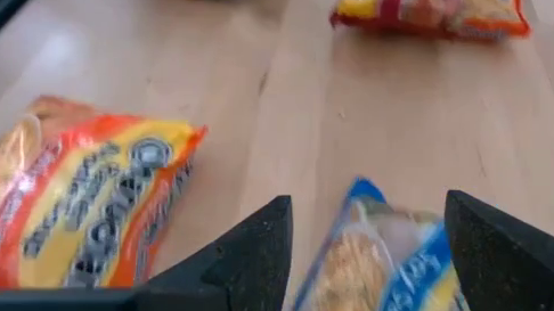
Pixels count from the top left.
If I'm the end effector, what's the offset to the blue packet seen at (381, 307) from my fingertips?
A: 1 centimeter to the right / 7 centimeters down / 4 centimeters forward
B: 1 centimeter to the right / 7 centimeters up / 4 centimeters forward
Answer:
A: 1 centimeter to the right / 7 centimeters down / 4 centimeters forward
Relative to where the hand is now, is the red-and-yellow crinkly plastic noodle packet seen at (76, 180) left or right?
A: right
B: left
Answer:
B: left
How far forward until the jaws are level with the red-and-yellow crinkly plastic noodle packet seen at (76, 180)?
A: 7 centimeters
B: 13 centimeters
Answer:
A: 7 centimeters
